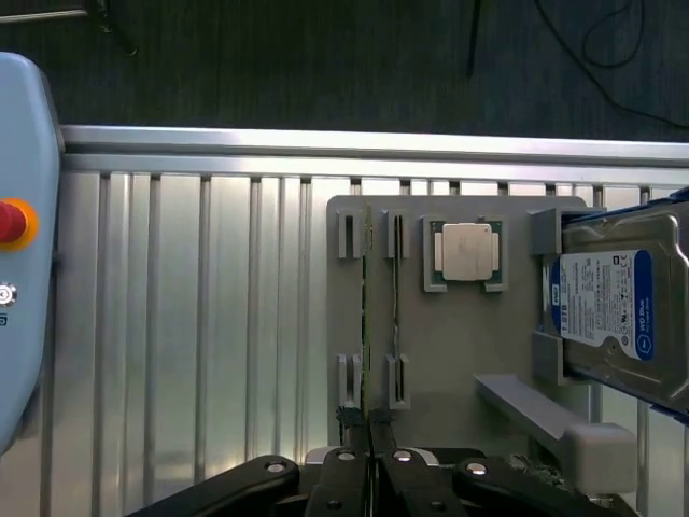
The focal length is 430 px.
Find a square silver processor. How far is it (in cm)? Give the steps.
Position in the image: (469, 253)
Edge pixels: (436, 252), (497, 252)
Size in pixels = 497 − 436 = 61 px
Actual size ≈ 4.7 cm
Distance from the camera = focal length × actual size ÷ size in pixels = 430 × 4.7 ÷ 61 = 33.1 cm
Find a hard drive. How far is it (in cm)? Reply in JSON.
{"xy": [616, 296], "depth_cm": 24.5}
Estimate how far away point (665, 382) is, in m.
0.209
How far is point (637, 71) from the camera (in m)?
1.226
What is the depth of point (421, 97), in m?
1.194
